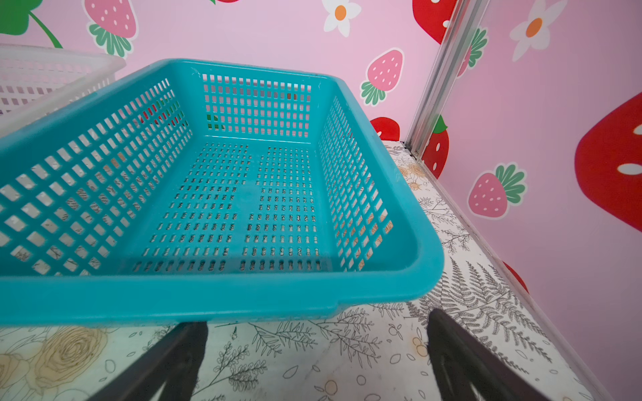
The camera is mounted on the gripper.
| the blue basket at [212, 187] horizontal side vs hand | left |
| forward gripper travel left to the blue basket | 19.9 centimeters |
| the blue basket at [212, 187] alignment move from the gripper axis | 12.9 centimeters left; 3.2 centimeters down |
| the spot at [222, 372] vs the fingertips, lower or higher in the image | lower |
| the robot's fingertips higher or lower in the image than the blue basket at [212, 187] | lower |
